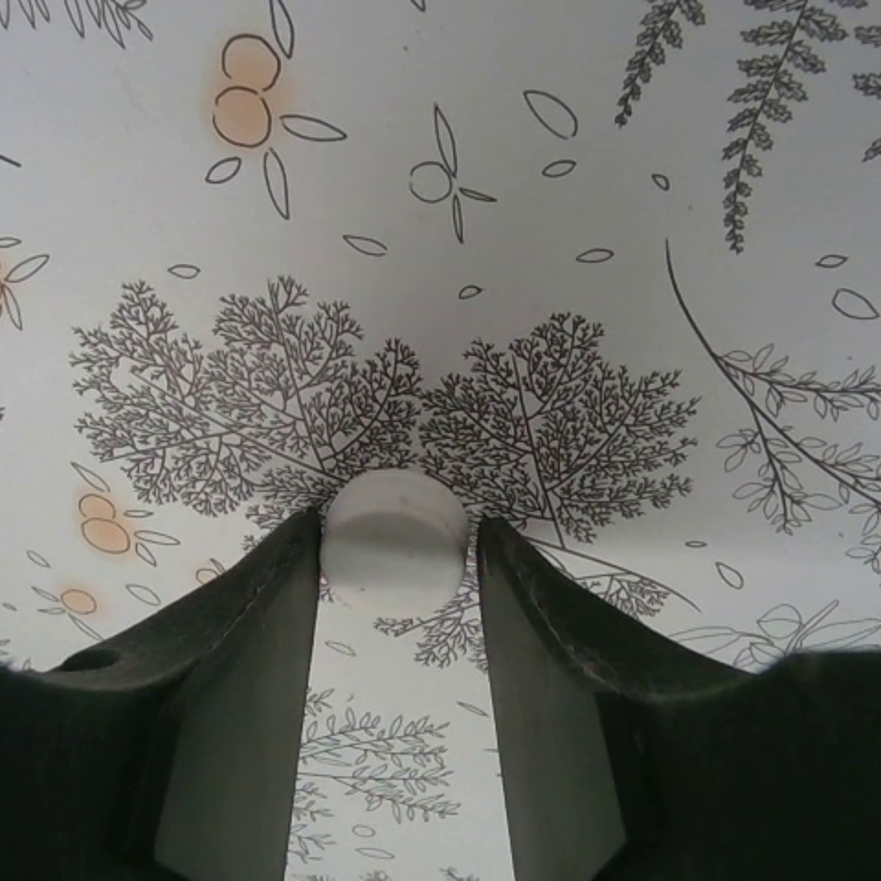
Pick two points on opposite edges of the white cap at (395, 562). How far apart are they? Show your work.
Real span ≈ 3.1 cm
Edges: (395, 468), (395, 617)
Apparent span = 617 - 468 = 149 px
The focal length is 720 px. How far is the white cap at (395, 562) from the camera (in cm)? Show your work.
Distance = focal length * real span / apparent span = 720 * 3.1 / 149 = 15.0 cm
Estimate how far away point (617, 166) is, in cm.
11.2
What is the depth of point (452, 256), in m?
0.122
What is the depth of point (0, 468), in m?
0.155
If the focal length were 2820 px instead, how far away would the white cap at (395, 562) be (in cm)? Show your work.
Distance = focal length * real span / apparent span = 2820 * 3.1 / 149 = 58.7 cm
